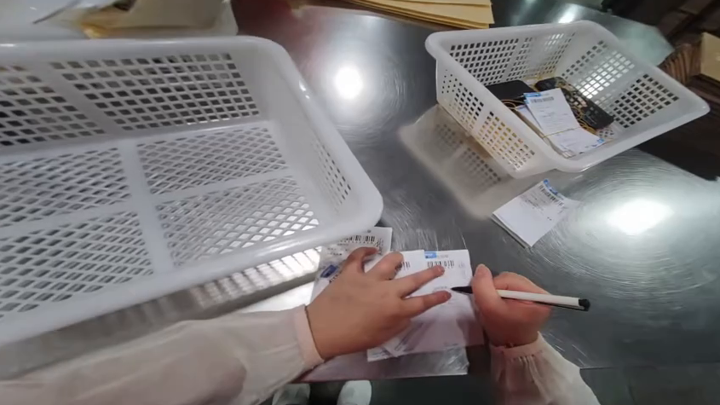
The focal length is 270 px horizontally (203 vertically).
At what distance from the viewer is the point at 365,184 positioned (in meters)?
0.235

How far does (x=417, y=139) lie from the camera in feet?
1.710

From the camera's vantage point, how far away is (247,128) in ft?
1.313

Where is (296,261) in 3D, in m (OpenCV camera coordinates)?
(-0.066, 0.086, 0.320)

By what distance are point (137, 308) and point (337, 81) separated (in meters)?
3.858

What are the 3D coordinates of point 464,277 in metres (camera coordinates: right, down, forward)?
(0.123, 0.118, 0.301)

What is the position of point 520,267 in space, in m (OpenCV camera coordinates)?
(0.476, 0.260, 0.726)

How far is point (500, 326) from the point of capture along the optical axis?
228 millimetres

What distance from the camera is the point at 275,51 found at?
0.311 meters

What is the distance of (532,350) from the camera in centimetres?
21.9

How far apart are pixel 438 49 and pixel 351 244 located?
35.2 cm

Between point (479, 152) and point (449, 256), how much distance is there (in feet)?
0.751

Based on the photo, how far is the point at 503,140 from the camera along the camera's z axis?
335 millimetres

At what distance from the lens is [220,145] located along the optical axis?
15.26 inches

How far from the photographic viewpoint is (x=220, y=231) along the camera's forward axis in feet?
1.094

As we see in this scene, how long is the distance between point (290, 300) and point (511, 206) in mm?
312
